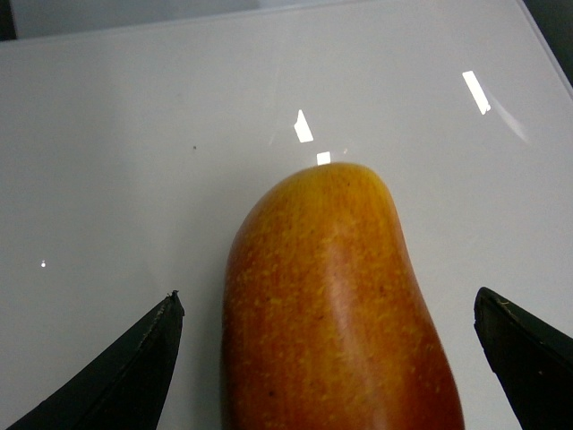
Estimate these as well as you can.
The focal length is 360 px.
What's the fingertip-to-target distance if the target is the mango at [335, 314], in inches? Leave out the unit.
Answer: 0.9
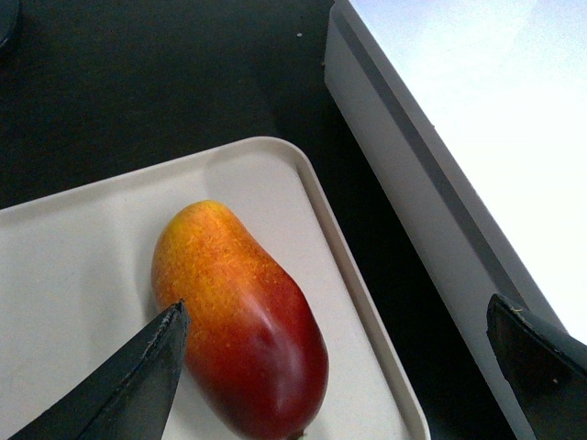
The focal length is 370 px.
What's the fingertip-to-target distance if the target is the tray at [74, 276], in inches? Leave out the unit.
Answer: 7.2
